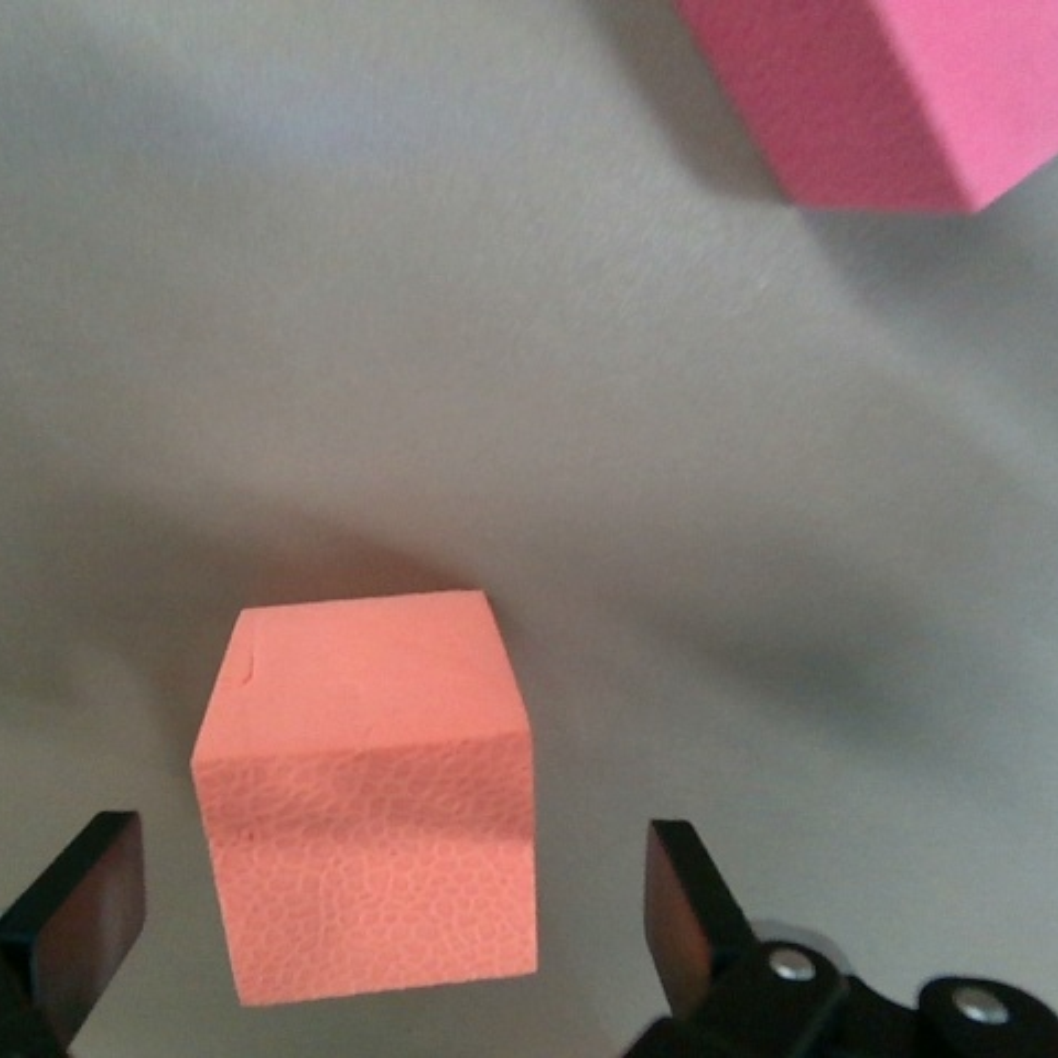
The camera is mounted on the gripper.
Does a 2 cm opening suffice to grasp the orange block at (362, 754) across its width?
Nope
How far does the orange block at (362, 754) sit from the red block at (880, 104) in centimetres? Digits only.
13.1
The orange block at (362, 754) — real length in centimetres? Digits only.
7.9
